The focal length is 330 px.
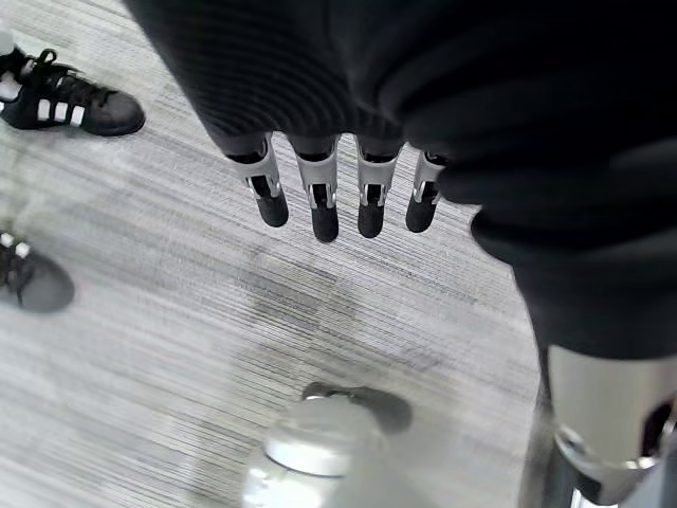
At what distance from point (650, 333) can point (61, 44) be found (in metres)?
0.830

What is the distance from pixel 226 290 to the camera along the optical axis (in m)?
0.518

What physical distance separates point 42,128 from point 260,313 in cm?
46.0

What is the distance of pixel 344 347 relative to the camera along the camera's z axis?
1.701 feet

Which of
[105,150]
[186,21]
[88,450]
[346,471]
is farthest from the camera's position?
[105,150]

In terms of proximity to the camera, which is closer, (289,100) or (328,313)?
(289,100)

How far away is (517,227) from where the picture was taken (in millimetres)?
61

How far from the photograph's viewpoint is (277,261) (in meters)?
0.530

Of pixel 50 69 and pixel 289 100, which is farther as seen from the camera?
pixel 50 69

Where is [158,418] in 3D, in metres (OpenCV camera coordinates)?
(-0.276, 0.214, 0.489)

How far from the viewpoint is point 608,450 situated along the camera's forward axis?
0.216 feet

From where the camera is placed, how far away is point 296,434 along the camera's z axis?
22.5 centimetres

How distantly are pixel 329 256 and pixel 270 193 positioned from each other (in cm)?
38.7

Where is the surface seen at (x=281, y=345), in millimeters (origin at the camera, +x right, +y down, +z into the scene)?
(-99, 113, 513)

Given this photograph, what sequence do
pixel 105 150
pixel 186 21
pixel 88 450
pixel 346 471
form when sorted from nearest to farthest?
pixel 186 21, pixel 346 471, pixel 88 450, pixel 105 150

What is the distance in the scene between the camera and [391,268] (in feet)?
1.776

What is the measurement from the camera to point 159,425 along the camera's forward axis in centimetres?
48.8

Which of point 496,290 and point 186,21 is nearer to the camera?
point 186,21

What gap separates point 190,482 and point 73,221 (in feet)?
1.415

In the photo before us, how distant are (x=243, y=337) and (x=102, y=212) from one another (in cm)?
29.5

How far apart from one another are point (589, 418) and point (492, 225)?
0.043 meters

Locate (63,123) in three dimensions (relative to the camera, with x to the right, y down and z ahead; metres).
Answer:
(-0.441, -0.235, 0.518)

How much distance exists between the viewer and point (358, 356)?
518 mm
